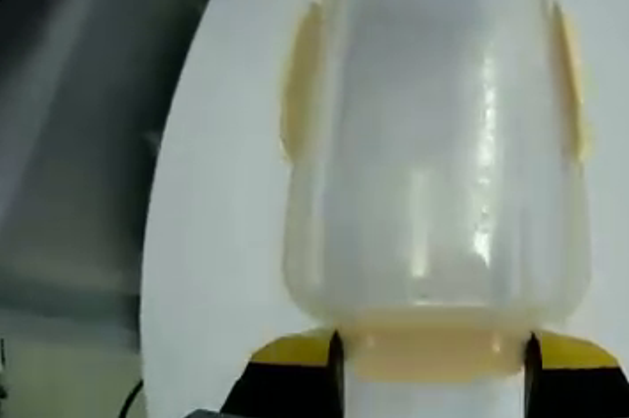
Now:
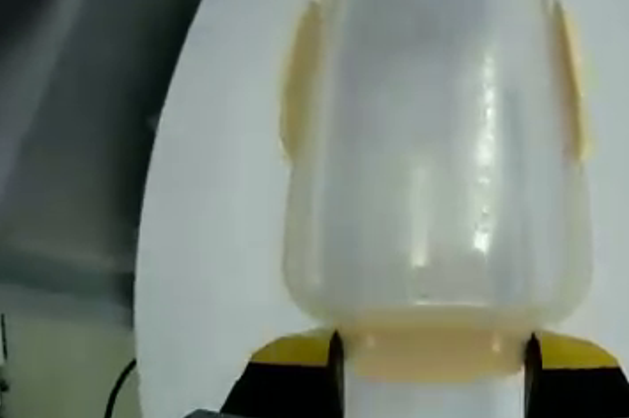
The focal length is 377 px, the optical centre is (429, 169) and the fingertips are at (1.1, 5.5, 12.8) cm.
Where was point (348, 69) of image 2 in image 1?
[348, 71]
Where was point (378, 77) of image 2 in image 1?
[378, 78]
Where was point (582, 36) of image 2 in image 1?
[581, 40]
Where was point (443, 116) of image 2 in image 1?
[443, 118]
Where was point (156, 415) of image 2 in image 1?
out of view
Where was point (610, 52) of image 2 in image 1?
[607, 69]
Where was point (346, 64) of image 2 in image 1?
[346, 66]
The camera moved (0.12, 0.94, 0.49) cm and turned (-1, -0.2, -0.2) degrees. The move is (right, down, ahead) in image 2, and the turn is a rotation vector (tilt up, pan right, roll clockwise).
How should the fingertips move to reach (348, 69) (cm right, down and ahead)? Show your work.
In image 1: (348, 71)
Lens distortion: small
Without the rotation = (348, 71) rotated by (1, 0.2, 0.2) degrees = (349, 64)
Disparity in y = 64 - 69 = -5 px, too small to triangulate
Depth by eye: about 20.7 cm
Right of the camera: about -4.7 cm
Down from the camera: about -5.7 cm
From the fingertips = (right, down, depth) - fingertips = (-4.7, -5.7, 20.7) - (1.1, 5.5, 12.8) = (-5.8, -11.2, 7.9) cm
Between the fingers? no
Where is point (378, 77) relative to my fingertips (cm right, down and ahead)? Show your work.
In image 1: (378, 78)
Lens distortion: too large to triangulate
Depth by eye: about 20.5 cm
Right of the camera: about -2.9 cm
Down from the camera: about -5.2 cm
From the fingertips = (right, down, depth) - fingertips = (-2.9, -5.2, 20.5) - (1.1, 5.5, 12.8) = (-4.0, -10.7, 7.7) cm
Between the fingers? no
